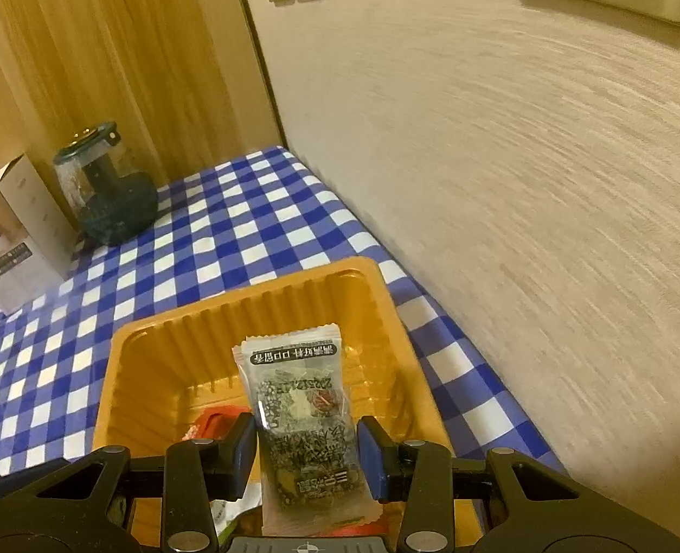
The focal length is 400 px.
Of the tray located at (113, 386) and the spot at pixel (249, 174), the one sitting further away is the spot at pixel (249, 174).
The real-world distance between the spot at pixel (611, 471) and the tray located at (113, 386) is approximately 13 in.
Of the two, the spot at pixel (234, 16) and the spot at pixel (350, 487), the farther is the spot at pixel (234, 16).
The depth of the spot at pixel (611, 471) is 7 in.
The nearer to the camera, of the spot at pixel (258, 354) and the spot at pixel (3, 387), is the spot at pixel (258, 354).
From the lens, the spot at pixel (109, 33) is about 18 in away.
